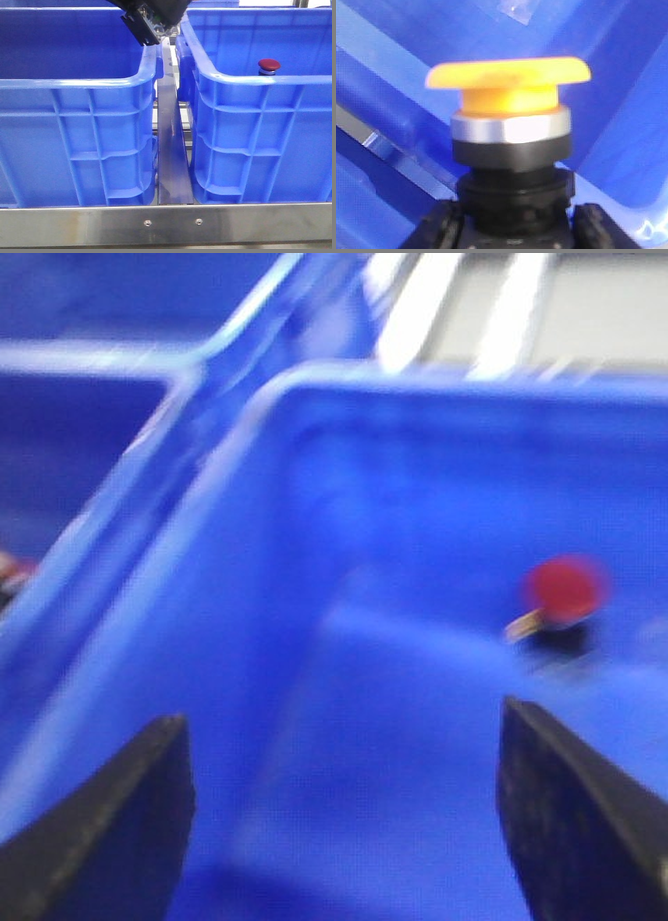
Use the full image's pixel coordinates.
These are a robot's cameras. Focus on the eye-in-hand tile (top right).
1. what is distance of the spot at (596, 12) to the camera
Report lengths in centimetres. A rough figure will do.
~43 centimetres.
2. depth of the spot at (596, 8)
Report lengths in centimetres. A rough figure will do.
~43 centimetres.
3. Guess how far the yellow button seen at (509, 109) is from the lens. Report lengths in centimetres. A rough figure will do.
~11 centimetres.
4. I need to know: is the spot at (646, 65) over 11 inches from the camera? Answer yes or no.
Yes.
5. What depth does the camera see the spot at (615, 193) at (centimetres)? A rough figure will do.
~24 centimetres.
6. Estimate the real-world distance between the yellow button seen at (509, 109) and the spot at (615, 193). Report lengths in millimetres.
~152 millimetres.
